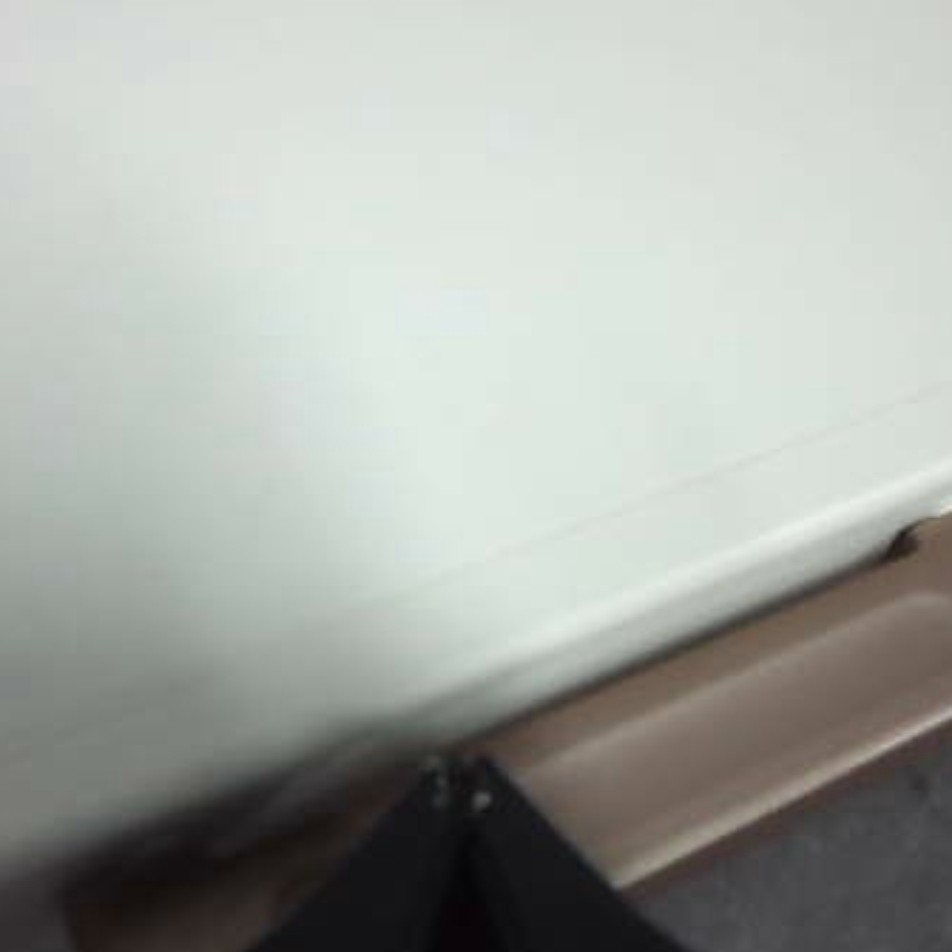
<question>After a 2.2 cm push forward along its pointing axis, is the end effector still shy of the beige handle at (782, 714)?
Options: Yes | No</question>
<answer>Yes</answer>
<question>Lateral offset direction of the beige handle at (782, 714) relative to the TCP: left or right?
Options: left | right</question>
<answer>right</answer>
